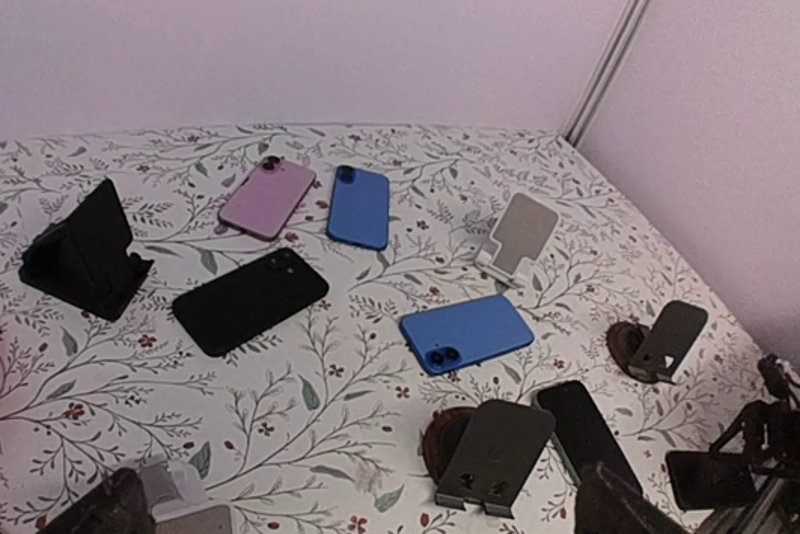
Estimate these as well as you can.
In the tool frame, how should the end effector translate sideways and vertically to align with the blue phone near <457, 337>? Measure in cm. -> Right 9.5 cm and down 21.5 cm
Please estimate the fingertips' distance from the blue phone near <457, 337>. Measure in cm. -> 42.4 cm
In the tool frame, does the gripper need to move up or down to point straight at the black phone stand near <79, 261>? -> Down
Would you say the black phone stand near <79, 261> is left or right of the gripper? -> Left
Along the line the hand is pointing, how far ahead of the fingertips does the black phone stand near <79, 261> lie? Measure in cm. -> 26.2 cm
